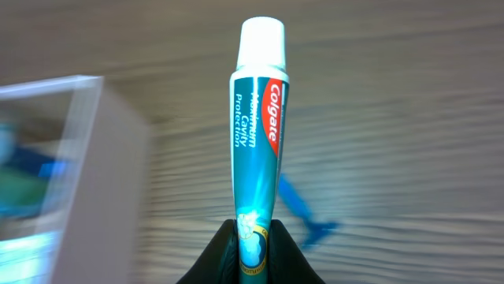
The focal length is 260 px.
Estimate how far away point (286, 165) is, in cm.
26.4
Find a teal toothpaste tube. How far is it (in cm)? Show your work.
Location: (260, 78)
Endpoints: (231, 150), (281, 150)
Span in pixels = 281 - 231 = 50 px
Real span ≈ 1.6 cm
Depth = focal length · real span / span in pixels = 260 · 1.6 / 50 = 8.3 cm
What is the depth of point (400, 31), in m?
0.305
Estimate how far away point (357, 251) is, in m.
0.220
